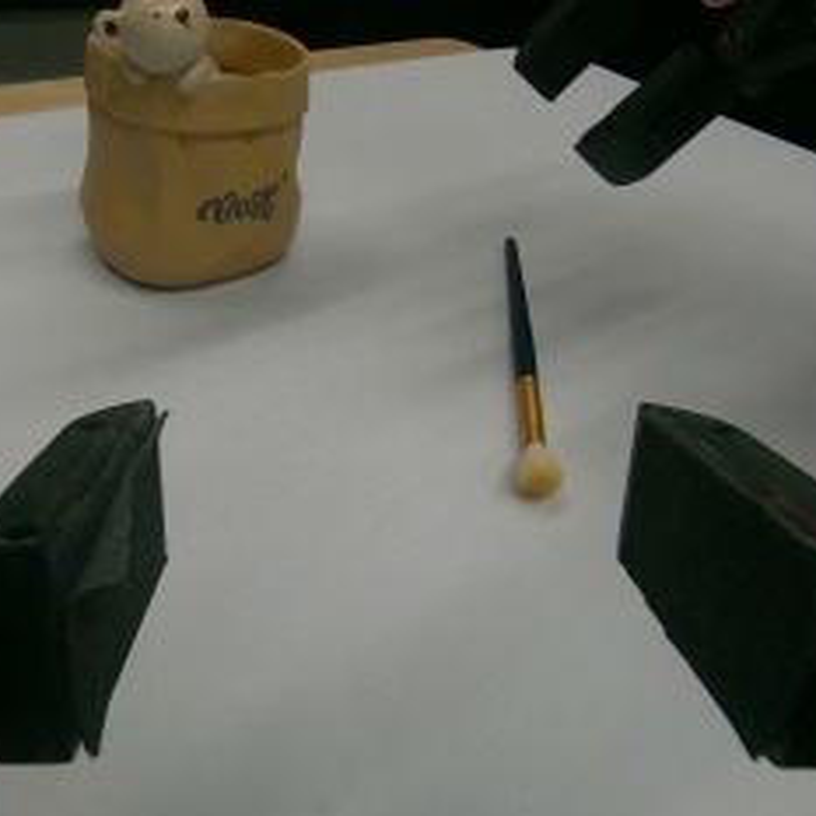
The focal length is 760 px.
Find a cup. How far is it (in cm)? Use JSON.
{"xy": [187, 173], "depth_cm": 25.6}
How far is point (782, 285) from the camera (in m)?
0.359
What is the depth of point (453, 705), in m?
0.170
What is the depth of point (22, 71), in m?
1.583
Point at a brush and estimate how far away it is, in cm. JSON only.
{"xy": [527, 369], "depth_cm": 26.5}
